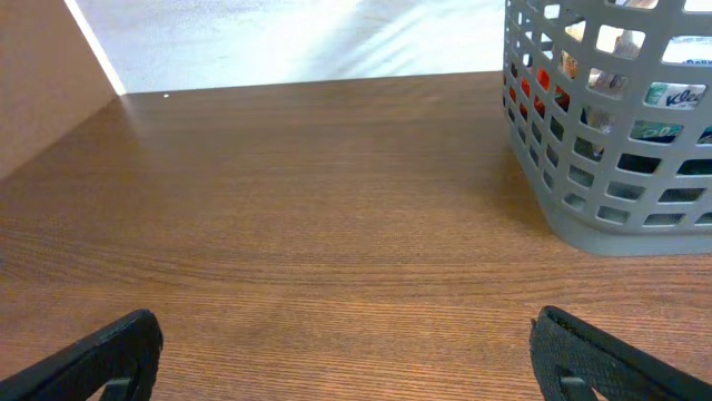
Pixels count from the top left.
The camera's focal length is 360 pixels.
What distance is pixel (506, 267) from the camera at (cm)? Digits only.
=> 28.0
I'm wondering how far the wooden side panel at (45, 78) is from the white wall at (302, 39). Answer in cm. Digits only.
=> 39.0
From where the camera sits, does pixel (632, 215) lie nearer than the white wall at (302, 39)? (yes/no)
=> yes
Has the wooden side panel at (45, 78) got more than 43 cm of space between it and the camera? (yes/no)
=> yes
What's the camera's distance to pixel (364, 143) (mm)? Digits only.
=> 443
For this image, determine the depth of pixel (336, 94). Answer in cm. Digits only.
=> 56.0
